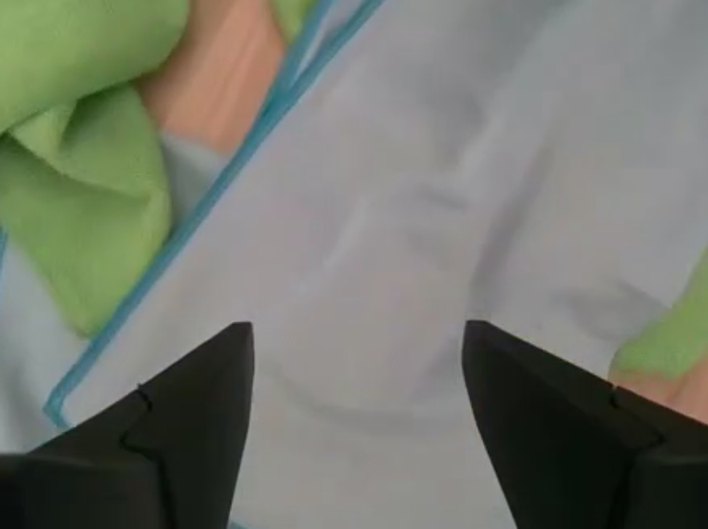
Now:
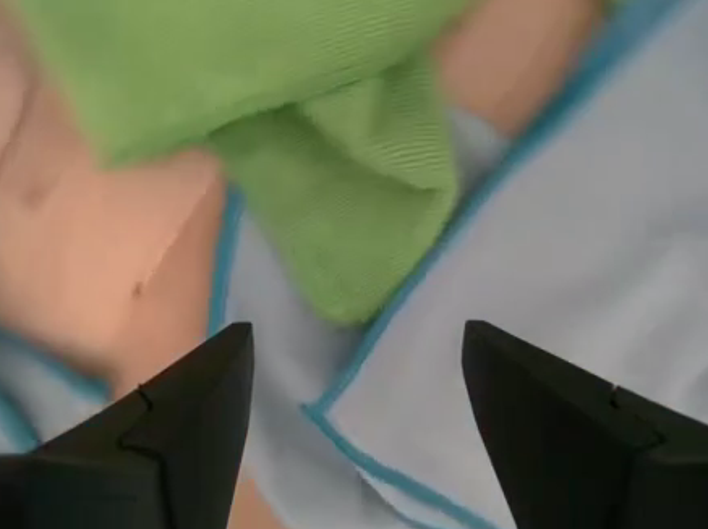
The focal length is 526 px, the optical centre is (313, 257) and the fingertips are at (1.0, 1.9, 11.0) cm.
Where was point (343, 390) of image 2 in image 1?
[71, 389]
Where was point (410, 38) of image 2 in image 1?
[98, 69]
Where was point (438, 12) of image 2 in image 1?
[120, 50]
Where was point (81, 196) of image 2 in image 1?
out of view
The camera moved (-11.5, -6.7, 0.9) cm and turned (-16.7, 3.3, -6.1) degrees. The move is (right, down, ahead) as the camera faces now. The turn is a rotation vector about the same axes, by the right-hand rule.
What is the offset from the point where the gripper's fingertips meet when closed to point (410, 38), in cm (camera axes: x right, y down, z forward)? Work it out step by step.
Match in image 1: (98, 69)
Lens distortion: small
With the camera's turn undone = (98, 69) rotated by (16.7, -3.3, 6.1) degrees = (54, -170)
Disparity in x = 54 - 410 = -356 px
Pixels from centre = 54 - 313 = -259 px
Depth = (focal length * move right - pixels from centre * move ahead) / disparity = (526 * (-11.5) - (-259) * 0.9) / (-356) = (-6049 - (-233.1)) / (-356) = -5815.9 / (-356) = 16.3 cm
Right of the camera = (x - centre x) * depth / focal length = (410 - 313) * 16.3 / 526 = 3.0 cm
Down from the camera = (y - centre y) * depth / focal length = (38 - 257) * 16.3 / 526 = -6.8 cm
From the fingertips = (right, down, depth) - fingertips = (3.0, -6.8, 16.3) - (1.0, 1.9, 11.0) = (2.0, -8.7, 5.3) cm
If I closed now, would that point be between the fingertips? no
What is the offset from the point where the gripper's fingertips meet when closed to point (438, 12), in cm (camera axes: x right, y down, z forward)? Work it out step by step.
Match in image 1: (120, 50)
Lens distortion: small
With the camera's turn undone = (120, 50) rotated by (16.7, -3.3, 6.1) degrees = (81, -193)
Disparity in x = 81 - 438 = -357 px
Pixels from centre = 81 - 313 = -232 px
Depth = (focal length * move right - pixels from centre * move ahead) / disparity = (526 * (-11.5) - (-232) * 0.9) / (-357) = (-6049 - (-208.8)) / (-357) = -5840.2 / (-357) = 16.4 cm
Right of the camera = (x - centre x) * depth / focal length = (438 - 313) * 16.4 / 526 = 3.9 cm
Down from the camera = (y - centre y) * depth / focal length = (12 - 257) * 16.4 / 526 = -7.6 cm
From the fingertips = (right, down, depth) - fingertips = (3.9, -7.6, 16.4) - (1.0, 1.9, 11.0) = (2.9, -9.5, 5.4) cm
If I closed now, would that point be between the fingertips? no
